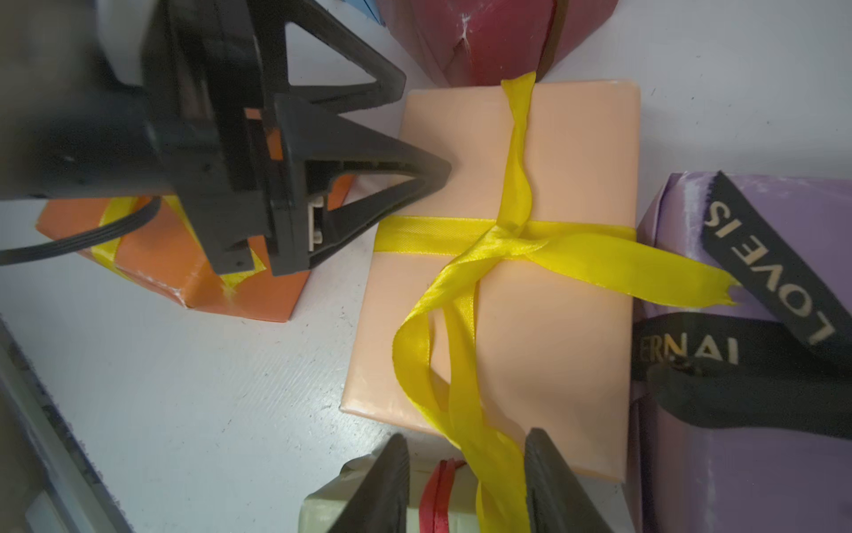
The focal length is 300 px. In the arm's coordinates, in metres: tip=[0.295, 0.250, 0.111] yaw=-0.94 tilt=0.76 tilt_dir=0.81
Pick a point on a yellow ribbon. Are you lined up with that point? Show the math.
Yellow ribbon: at (596, 254)
Where the gripper would land if lowered straight down: (465, 430)
Gap right in the picture ≈ 0.056 m
Gap up in the picture ≈ 0.065 m
Picture right, in the arm's axes = (cos(yaw), sin(yaw)) = (cos(-0.94), sin(-0.94)) = (0.590, -0.808)
Picture up, in the arm's axes = (-sin(yaw), cos(yaw)) = (0.808, 0.590)
Move = gap right × picture right + gap up × picture up = 0.056 × (0.590, -0.808) + 0.065 × (0.808, 0.590) = (0.086, -0.007) m
New position = tip + move = (0.295, 0.250) + (0.086, -0.007) = (0.381, 0.243) m
Length of the move = √(0.086² + (-0.007)²) = 0.086 m
Lined up (within 0.02 m)? 0.086 ≥ 0.02, so no
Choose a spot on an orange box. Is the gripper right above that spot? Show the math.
Orange box: at (161, 258)
Where the gripper would land if lowered straight down: (465, 430)
Gap right in the picture ≈ -0.163 m
Gap up in the picture ≈ 0.074 m
Picture right, in the arm's axes = (cos(yaw), sin(yaw)) = (cos(-0.94), sin(-0.94)) = (0.590, -0.808)
Picture up, in the arm's axes = (-sin(yaw), cos(yaw)) = (0.808, 0.590)
Move = gap right × picture right + gap up × picture up = -0.163 × (0.590, -0.808) + 0.074 × (0.808, 0.590) = (-0.036, 0.175) m
New position = tip + move = (0.295, 0.250) + (-0.036, 0.175) = (0.259, 0.425) m
Length of the move = √((-0.036)² + 0.175²) = 0.179 m
Lined up (within 0.02 m)? 0.179 ≥ 0.02, so no
